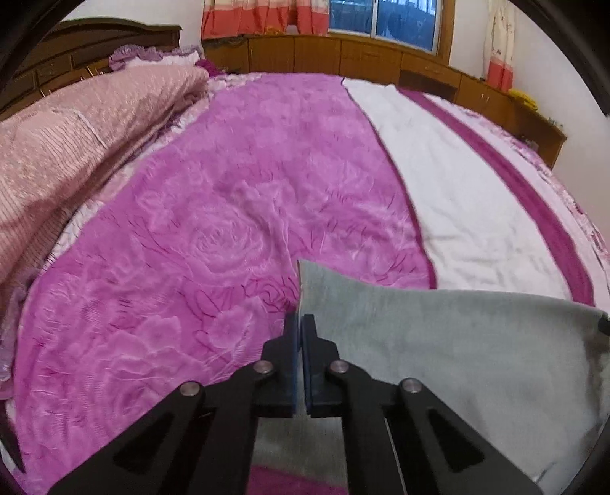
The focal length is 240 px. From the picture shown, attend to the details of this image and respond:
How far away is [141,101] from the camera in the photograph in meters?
0.299

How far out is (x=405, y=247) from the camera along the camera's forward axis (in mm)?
204

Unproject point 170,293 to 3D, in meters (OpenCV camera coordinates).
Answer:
(-0.098, 0.026, 0.165)

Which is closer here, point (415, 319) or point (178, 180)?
point (415, 319)

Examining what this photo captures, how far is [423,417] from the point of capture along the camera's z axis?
0.048 m

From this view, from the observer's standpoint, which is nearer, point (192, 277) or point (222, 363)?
point (222, 363)

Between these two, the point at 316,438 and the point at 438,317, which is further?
the point at 438,317

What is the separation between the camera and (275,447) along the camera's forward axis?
0.103 m

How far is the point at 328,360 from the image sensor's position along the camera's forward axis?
3.32 inches

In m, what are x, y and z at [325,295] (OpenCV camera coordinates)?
(0.021, 0.025, 0.163)

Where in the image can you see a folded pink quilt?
[76,152]

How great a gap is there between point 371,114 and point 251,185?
389 millimetres

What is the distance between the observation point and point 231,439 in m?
0.044

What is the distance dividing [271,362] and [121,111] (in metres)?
0.460

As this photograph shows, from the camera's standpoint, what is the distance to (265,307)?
0.164m

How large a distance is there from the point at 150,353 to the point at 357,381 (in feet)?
0.462

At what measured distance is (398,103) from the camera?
1.916 ft

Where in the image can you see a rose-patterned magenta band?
[228,228]

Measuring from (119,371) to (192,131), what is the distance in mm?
424
